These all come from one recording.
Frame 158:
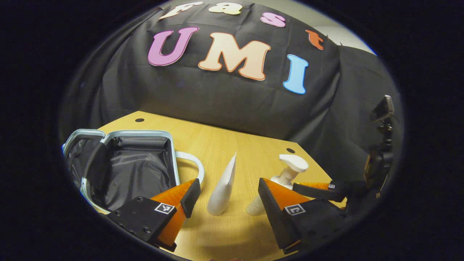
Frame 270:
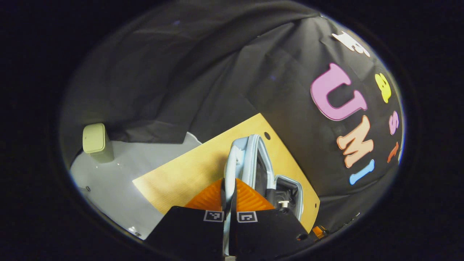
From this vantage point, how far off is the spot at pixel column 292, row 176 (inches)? 21.7 inches.
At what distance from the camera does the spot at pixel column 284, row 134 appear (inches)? 27.0 inches.
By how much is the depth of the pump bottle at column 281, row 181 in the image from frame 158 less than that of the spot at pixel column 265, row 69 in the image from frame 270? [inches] 16.8 inches.
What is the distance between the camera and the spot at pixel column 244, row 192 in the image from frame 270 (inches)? 4.2 inches.
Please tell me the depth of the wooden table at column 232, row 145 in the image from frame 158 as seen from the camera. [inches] 19.4 inches.
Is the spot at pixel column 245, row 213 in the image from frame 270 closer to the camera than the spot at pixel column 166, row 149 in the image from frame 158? Yes.
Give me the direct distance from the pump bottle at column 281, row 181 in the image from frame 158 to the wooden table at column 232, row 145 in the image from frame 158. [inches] 14.0 inches.
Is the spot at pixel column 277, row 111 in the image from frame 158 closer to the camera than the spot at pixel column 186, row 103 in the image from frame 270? Yes.
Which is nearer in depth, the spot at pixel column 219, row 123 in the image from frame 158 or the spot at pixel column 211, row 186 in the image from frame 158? The spot at pixel column 211, row 186 in the image from frame 158.
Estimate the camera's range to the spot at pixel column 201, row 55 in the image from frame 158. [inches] 17.2 inches.
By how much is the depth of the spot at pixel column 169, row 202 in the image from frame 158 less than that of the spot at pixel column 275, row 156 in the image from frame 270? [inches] 19.0 inches.
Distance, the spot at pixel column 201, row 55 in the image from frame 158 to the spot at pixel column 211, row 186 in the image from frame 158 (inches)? 24.4 inches.
